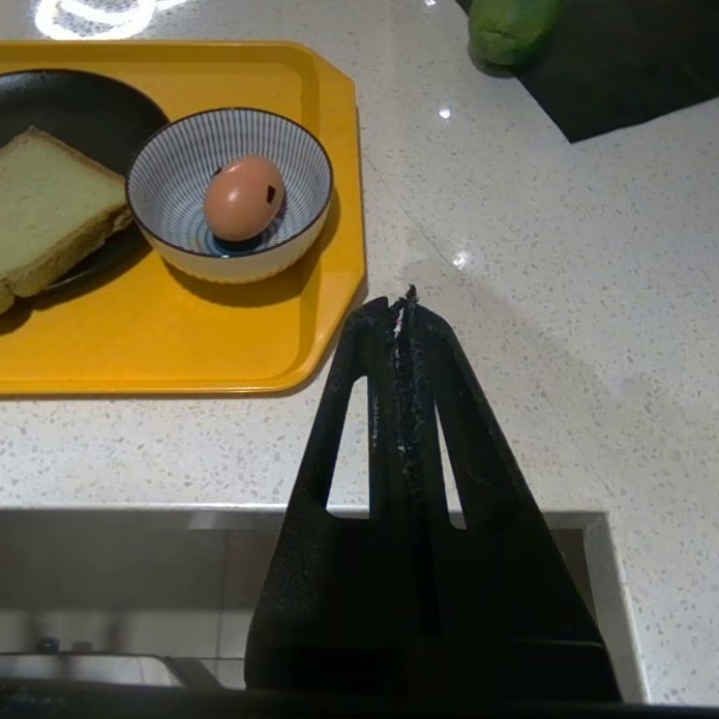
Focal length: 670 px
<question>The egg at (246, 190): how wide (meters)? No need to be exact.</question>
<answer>Roughly 0.05 m.</answer>
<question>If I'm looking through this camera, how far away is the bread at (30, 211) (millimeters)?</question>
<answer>Somewhere near 400 mm.</answer>
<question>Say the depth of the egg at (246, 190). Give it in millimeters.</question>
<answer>It's about 380 mm away.</answer>
